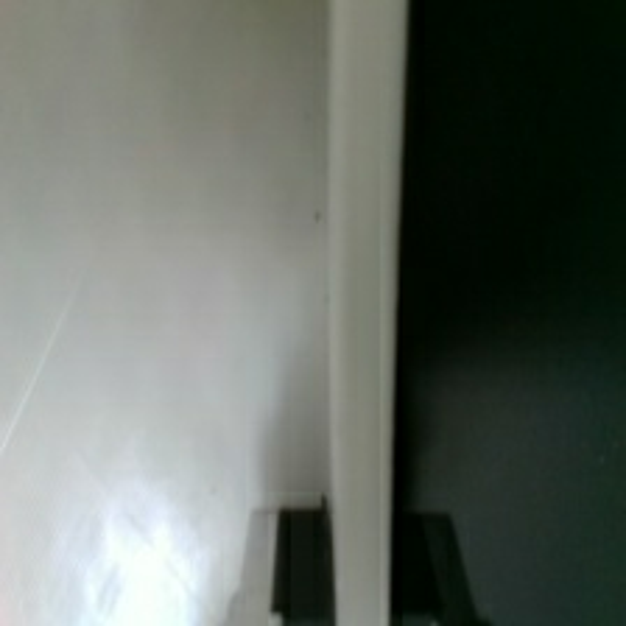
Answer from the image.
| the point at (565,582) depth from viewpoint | 12.0 cm. |
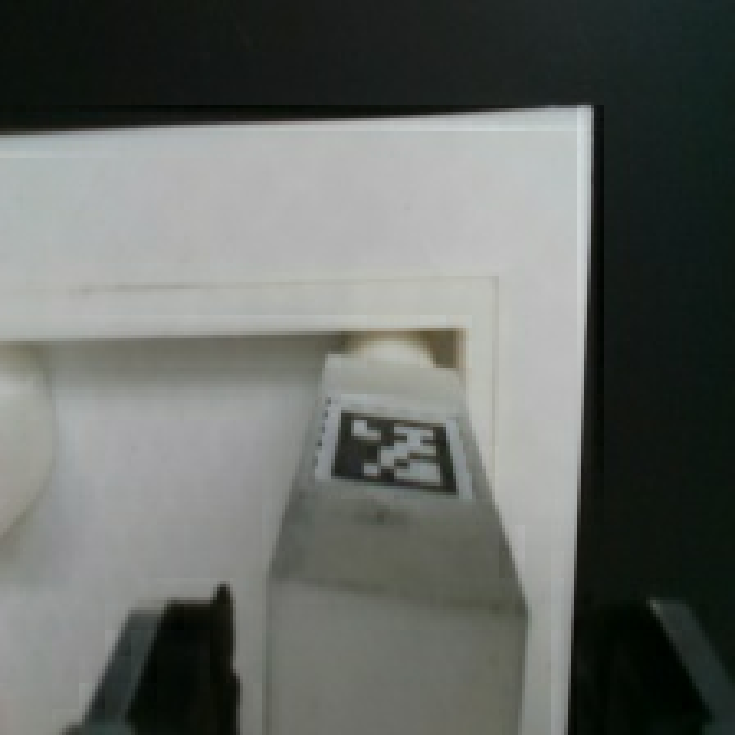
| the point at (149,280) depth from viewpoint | 11.9 cm. |
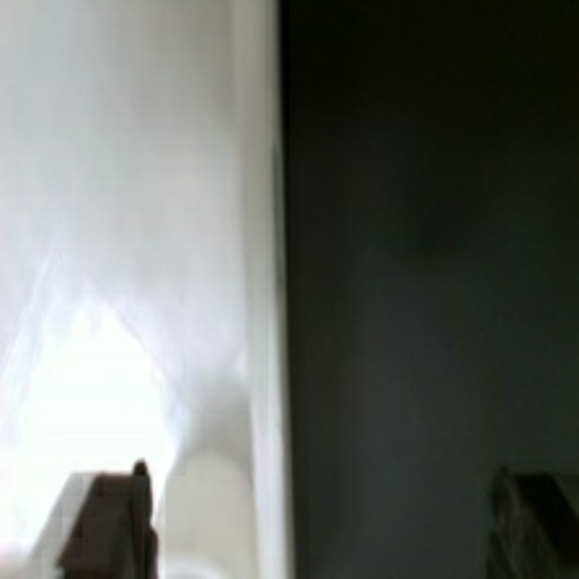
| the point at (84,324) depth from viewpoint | 11.4 cm. |
